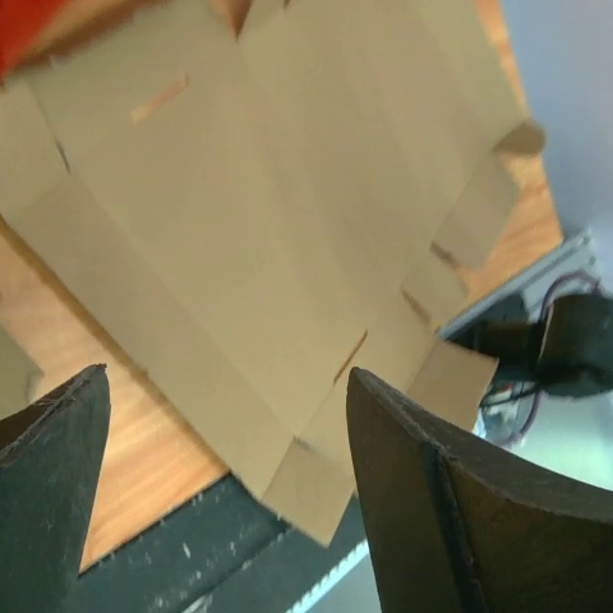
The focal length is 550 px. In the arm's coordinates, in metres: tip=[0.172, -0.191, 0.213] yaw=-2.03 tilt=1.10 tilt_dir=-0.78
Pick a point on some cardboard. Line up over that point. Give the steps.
Cardboard: pixel (254, 185)
Going straight down, the gripper lands at: (35, 374)
Offset right in the picture ≈ 0.156 m
Offset up in the picture ≈ 0.146 m
Picture right, in the arm's axes = (cos(yaw), sin(yaw)) = (cos(-2.03), sin(-2.03)) = (-0.443, -0.896)
Picture up, in the arm's axes = (-sin(yaw), cos(yaw)) = (0.896, -0.443)
Move = offset right * picture right + offset up * picture up = 0.156 * (-0.443, -0.896) + 0.146 * (0.896, -0.443) = (0.062, -0.204) m
Target = tip + move = (0.172, -0.191) + (0.062, -0.204) = (0.234, -0.395) m
Distance to move = sqrt(0.062^2 + (-0.204)^2) = 0.213 m
Lined up already (within 0.02 m)? 0.213 >= 0.02, so no
